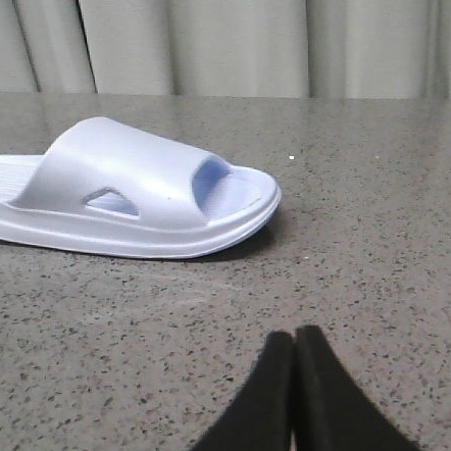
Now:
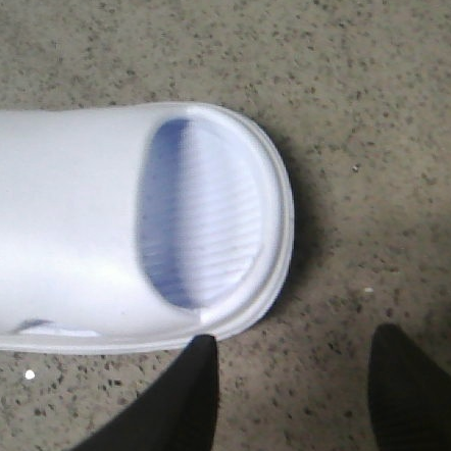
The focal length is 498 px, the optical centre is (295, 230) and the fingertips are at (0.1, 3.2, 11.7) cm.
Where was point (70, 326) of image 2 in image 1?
[129, 200]
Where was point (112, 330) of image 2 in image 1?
[153, 211]
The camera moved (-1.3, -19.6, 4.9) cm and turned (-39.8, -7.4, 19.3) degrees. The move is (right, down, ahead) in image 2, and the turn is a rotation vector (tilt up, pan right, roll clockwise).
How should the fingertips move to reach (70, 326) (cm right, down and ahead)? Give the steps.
Same point in image 1: (129, 200)
Lens distortion: small
Corrected for the turn = (129, 200) rotated by (39.8, 7.4, -19.3) degrees = (91, -144)
Shift in y = -144 - 326 = -470 px
Pixels from centre = -144 - 230 = -374 px
Depth = (focal length * move down - pixels from centre * move ahead) / shift = (498 * (-19.6) - (-374) * 4.9) / (-470) = (-9760.8 - (-1832.6)) / (-470) = -7928.2 / (-470) = 16.9 cm
Right of the camera = (x - centre x) * depth / focal length = (70 - 295) * 16.9 / 498 = -7.6 cm
Down from the camera = (y - centre y) * depth / focal length = (326 - 230) * 16.9 / 498 = 3.3 cm
From the fingertips = (right, down, depth) - fingertips = (-7.6, 3.3, 16.9) - (0.1, 3.2, 11.7) = (-7.7, 0.1, 5.2) cm
Between the fingers? no
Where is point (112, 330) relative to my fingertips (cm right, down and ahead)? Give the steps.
Same point in image 1: (153, 211)
Lens distortion: small
Corrected for the turn = (153, 211) rotated by (39.8, 7.4, -19.3) degrees = (124, -141)
Shift in y = -141 - 330 = -471 px
Pixels from centre = -141 - 230 = -371 px
Depth = (focal length * move down - pixels from centre * move ahead) / shift = (498 * (-19.6) - (-371) * 4.9) / (-471) = (-9760.8 - (-1817.9)) / (-471) = -7942.9 / (-471) = 16.9 cm
Right of the camera = (x - centre x) * depth / focal length = (112 - 295) * 16.9 / 498 = -6.2 cm
Down from the camera = (y - centre y) * depth / focal length = (330 - 230) * 16.9 / 498 = 3.4 cm
From the fingertips = (right, down, depth) - fingertips = (-6.2, 3.4, 16.9) - (0.1, 3.2, 11.7) = (-6.3, 0.2, 5.2) cm
Between the fingers? no
